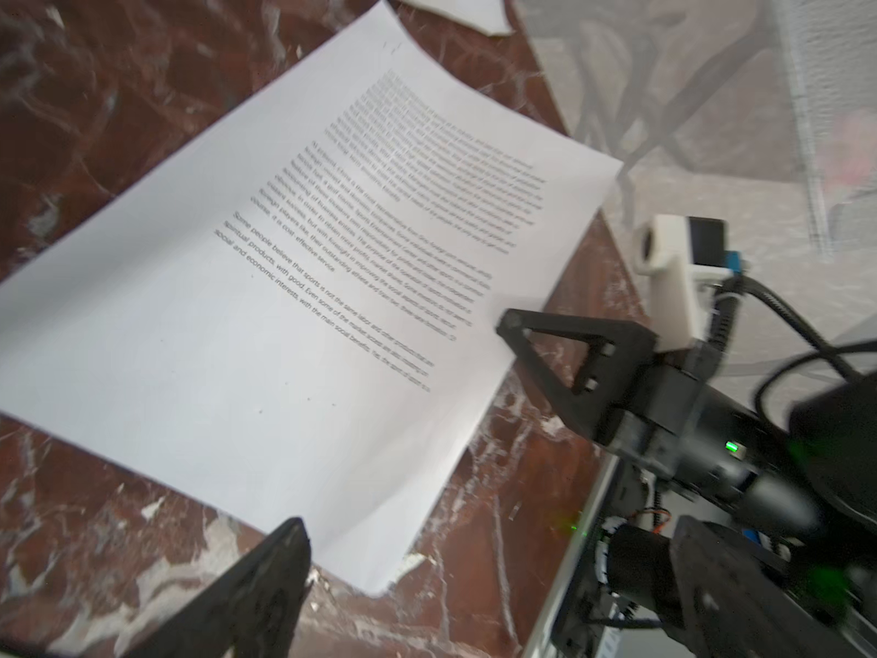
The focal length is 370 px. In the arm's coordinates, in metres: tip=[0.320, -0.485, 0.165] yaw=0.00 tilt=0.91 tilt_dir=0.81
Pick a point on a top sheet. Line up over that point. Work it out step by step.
Top sheet: at (248, 336)
Where the gripper would land: (304, 456)
Gap right in the picture ≈ -0.031 m
Gap up in the picture ≈ 0.060 m
Picture right, in the arm's axes = (cos(yaw), sin(yaw)) = (cos(0.00), sin(0.00)) = (1.000, 0.000)
Picture up, in the arm's axes = (-sin(yaw), cos(yaw)) = (0.000, 1.000)
Move = gap right × picture right + gap up × picture up = -0.031 × (1.000, 0.000) + 0.060 × (0.000, 1.000) = (-0.031, 0.060) m
Target = tip + move = (0.320, -0.485) + (-0.031, 0.060) = (0.289, -0.425) m
Distance to move = √((-0.031)² + 0.060²) = 0.068 m
Lined up before moving (within 0.02 m)? 0.068 ≥ 0.02, so no
